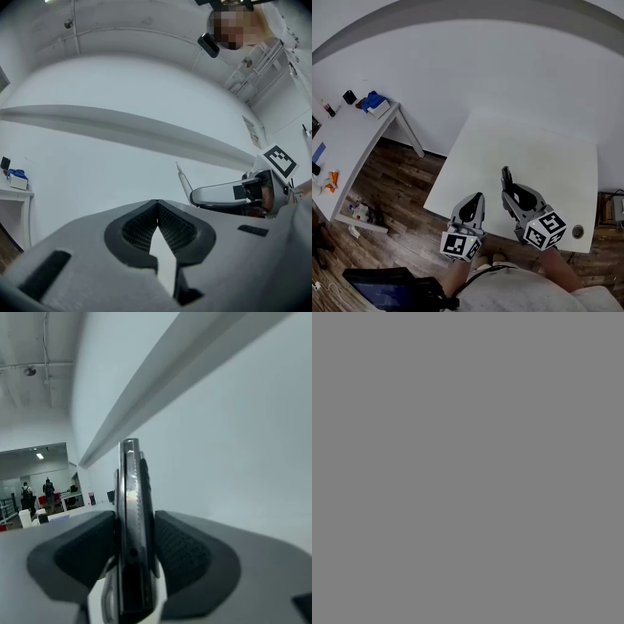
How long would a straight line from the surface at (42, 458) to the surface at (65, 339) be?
4.54 m
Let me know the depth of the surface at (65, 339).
1.33 m
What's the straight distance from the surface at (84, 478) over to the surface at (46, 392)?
2.30 m
